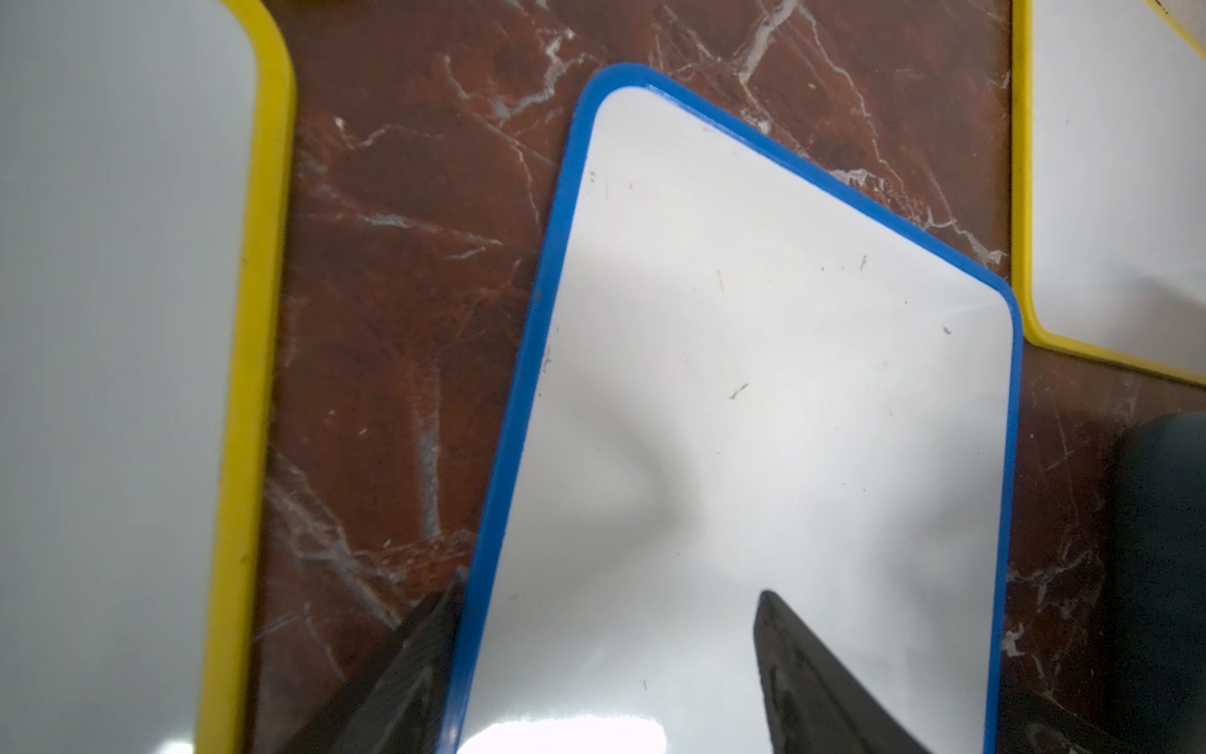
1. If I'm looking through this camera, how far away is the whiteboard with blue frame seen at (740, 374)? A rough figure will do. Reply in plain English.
The whiteboard with blue frame seen at (740, 374) lies at roughly 129 millimeters from the camera.
